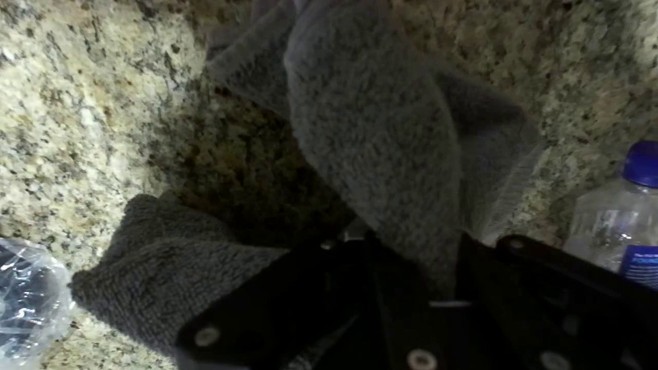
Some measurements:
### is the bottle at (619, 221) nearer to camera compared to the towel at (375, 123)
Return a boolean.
False

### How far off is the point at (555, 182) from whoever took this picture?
Somewhere near 31.3 centimetres.

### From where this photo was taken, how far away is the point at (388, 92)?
10.7 centimetres, roughly.

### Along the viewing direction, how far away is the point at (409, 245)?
11.0 centimetres, roughly.

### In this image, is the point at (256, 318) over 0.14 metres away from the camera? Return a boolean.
False

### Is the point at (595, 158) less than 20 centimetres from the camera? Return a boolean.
False

